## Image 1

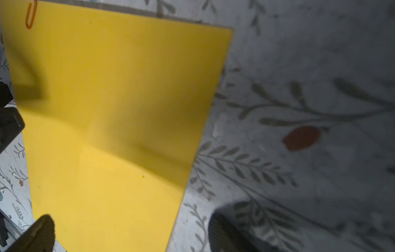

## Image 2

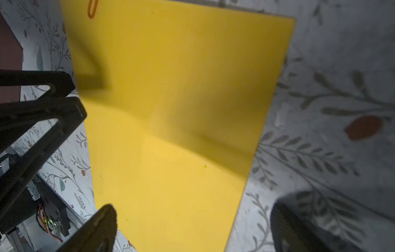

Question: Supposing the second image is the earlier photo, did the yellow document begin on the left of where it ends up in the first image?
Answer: no

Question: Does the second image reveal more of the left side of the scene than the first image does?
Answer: yes

